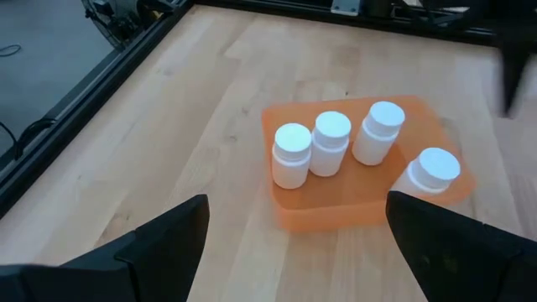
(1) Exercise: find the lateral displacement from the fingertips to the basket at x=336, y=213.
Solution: Right: 2.0in
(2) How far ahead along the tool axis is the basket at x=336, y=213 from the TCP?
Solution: 4.9in
